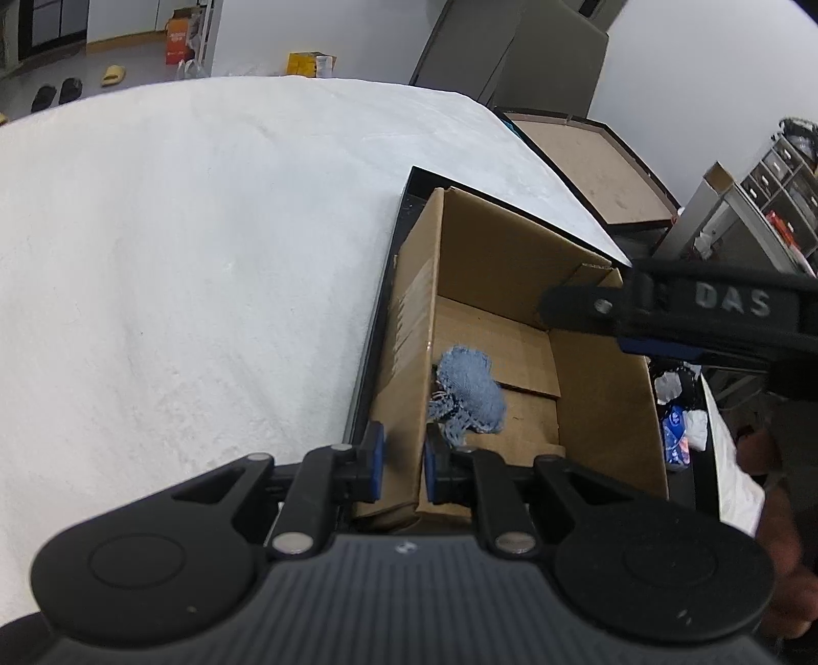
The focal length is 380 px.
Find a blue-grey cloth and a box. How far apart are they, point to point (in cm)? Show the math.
Blue-grey cloth: at (470, 400), depth ≈ 24.2 cm
Box: at (475, 266), depth ≈ 28.1 cm
Offset in the image plane ≈ 9.6 cm
Depth offset = 28.1 − 24.2 = 3.9 cm
Total distance = √(offset in the image plane² + depth offset²) = √(9.6² + 3.9²) = 10.4 cm
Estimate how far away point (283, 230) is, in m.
0.310
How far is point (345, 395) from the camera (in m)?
0.246
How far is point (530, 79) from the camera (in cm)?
70.4
